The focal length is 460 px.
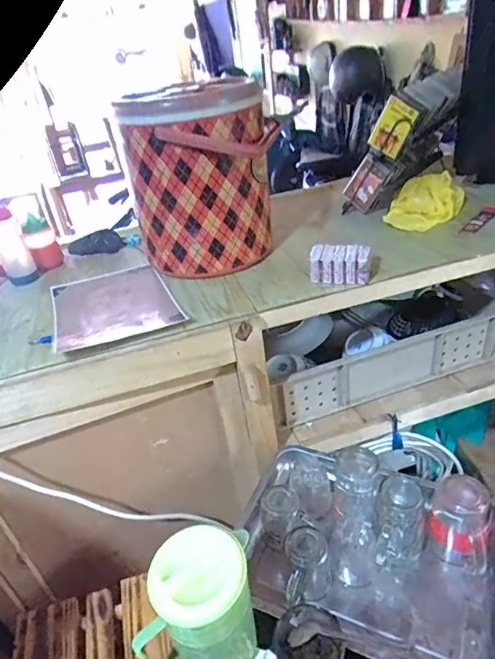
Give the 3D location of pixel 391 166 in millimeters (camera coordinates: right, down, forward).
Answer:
(310, -349, 992)

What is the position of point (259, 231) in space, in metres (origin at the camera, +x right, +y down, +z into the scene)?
(0.023, -0.191, 0.902)

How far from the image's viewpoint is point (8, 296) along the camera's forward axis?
0.98 metres

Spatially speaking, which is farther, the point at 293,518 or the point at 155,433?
the point at 155,433

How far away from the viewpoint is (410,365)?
3.323ft

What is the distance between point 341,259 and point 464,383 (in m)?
0.48

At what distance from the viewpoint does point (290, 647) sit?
0.54 metres

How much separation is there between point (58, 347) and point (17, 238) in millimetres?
360

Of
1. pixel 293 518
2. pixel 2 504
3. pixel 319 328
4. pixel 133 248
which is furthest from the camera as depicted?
pixel 319 328

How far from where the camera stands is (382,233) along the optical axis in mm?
1005

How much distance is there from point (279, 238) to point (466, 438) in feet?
2.96

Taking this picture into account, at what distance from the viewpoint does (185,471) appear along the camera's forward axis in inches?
35.97

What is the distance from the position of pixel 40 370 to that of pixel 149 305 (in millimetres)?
213

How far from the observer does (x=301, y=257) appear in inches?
36.50

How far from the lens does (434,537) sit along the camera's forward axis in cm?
70.2

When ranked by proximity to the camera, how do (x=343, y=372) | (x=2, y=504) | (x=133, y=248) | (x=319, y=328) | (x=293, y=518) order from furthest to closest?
(x=319, y=328) > (x=133, y=248) > (x=343, y=372) > (x=2, y=504) > (x=293, y=518)

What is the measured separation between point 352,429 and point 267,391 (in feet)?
0.87

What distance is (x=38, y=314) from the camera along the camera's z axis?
858 mm

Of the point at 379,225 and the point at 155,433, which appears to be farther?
the point at 379,225

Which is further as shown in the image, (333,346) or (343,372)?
(333,346)

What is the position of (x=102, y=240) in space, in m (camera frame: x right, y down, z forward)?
(-0.332, -0.204, 1.055)

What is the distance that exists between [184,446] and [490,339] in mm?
722

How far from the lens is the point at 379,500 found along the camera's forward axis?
649 mm
